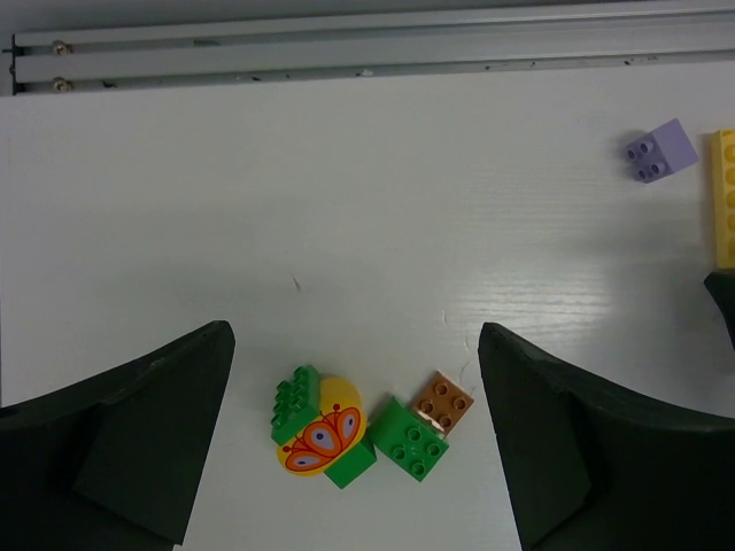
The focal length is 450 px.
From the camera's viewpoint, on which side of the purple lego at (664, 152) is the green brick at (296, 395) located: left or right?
left
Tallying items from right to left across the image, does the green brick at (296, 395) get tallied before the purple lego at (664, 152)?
no
